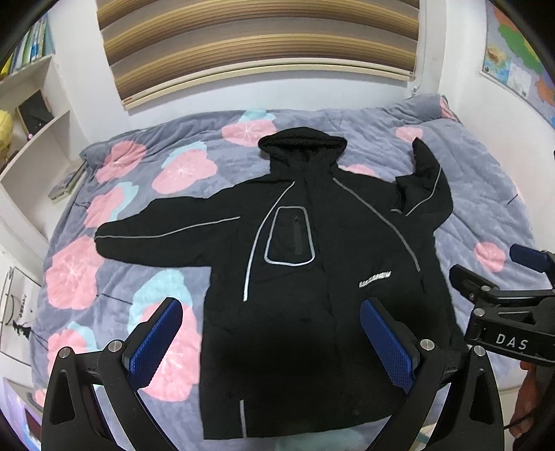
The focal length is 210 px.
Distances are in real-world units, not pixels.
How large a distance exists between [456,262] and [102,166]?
4.864ft

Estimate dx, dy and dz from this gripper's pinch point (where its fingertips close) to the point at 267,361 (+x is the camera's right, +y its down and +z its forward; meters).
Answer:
(-0.011, 0.188, 0.208)

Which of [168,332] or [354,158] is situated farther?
[354,158]

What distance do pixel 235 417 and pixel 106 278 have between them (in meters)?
0.50

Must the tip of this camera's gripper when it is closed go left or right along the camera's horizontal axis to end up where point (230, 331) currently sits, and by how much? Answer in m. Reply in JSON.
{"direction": "left", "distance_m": 0.084}

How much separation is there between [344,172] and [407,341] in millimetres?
641

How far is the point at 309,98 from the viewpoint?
0.85 m

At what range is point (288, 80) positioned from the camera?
0.77 metres

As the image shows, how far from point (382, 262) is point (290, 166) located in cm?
39.4

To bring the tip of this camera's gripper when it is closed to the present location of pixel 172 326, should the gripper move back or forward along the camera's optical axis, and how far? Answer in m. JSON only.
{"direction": "back", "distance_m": 0.033}

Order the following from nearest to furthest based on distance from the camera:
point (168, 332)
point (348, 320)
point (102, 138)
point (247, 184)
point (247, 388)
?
1. point (168, 332)
2. point (247, 388)
3. point (348, 320)
4. point (247, 184)
5. point (102, 138)

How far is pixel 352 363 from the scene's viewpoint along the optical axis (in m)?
0.32

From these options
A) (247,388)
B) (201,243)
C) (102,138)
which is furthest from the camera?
(102,138)

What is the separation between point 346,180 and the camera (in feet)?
2.02

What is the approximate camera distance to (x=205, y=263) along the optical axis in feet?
1.57

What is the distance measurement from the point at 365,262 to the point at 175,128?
92.4 centimetres

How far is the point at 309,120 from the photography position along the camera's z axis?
2.646ft

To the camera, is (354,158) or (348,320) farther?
(354,158)

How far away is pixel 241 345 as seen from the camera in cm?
35.7

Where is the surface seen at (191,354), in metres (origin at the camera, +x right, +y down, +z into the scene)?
(-0.167, 0.237, 0.363)

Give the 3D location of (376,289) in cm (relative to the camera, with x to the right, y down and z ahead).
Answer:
(21.6, 11.2, 40.8)

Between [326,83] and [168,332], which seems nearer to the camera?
[168,332]

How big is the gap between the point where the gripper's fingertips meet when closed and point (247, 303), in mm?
303

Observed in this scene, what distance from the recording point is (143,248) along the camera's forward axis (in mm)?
505

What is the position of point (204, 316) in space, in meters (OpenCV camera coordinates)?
(-0.141, 0.161, 0.395)

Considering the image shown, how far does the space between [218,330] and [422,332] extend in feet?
1.37

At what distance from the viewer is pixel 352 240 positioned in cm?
49.3
